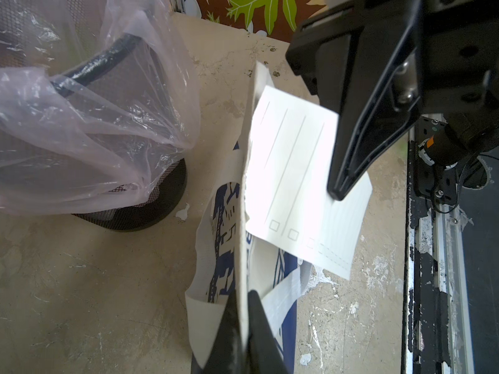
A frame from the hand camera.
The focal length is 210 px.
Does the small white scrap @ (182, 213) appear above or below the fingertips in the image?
above
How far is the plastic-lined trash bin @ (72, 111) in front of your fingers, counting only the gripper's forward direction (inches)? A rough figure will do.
3 inches
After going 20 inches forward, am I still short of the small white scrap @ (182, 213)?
nope
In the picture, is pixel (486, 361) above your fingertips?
nope
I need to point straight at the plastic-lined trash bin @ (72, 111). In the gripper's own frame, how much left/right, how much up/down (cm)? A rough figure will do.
10 centimetres to the left, 7 centimetres up
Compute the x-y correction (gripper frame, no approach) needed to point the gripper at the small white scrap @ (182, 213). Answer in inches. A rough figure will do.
4 inches to the left, 5 inches down
